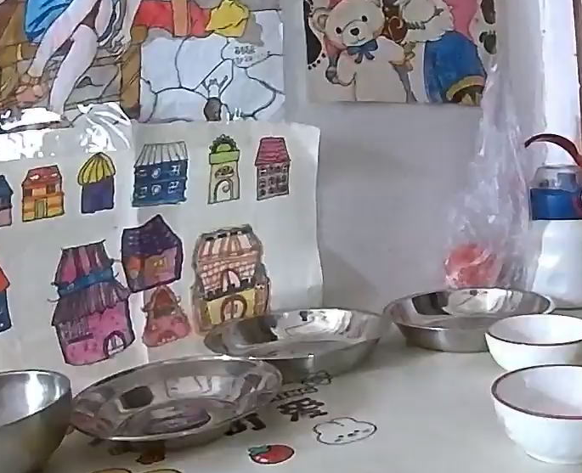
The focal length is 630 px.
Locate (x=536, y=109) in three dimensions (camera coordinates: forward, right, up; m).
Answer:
(0.773, 0.314, 0.177)

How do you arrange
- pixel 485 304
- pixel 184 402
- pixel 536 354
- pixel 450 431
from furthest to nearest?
pixel 485 304, pixel 184 402, pixel 536 354, pixel 450 431

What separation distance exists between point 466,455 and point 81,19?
50.1cm

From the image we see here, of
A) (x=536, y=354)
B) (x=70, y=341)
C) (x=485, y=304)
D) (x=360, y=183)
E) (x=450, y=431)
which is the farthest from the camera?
(x=360, y=183)

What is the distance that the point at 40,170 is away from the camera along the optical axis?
550mm

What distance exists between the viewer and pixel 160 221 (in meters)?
0.60

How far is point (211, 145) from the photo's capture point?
2.018 feet

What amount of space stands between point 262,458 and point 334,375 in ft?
0.50

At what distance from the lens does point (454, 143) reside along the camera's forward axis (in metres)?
0.73

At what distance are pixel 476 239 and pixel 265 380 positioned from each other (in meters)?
0.32

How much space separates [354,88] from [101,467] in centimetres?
46.8

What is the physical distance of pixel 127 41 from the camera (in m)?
0.57

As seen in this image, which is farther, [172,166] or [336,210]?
[336,210]

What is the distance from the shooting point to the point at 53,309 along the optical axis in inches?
22.11

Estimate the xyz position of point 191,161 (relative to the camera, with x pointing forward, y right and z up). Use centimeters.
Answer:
(60.8, -9.8, 7.4)

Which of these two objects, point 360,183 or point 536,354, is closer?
point 536,354

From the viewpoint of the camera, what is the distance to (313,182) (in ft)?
2.17

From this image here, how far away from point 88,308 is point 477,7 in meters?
0.57

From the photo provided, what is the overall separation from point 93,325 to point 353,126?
0.34m

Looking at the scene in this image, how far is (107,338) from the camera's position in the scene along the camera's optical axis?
583mm

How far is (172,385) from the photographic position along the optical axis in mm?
484

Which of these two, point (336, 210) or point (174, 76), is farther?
point (336, 210)

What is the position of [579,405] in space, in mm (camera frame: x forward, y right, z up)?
(345, 175, -101)
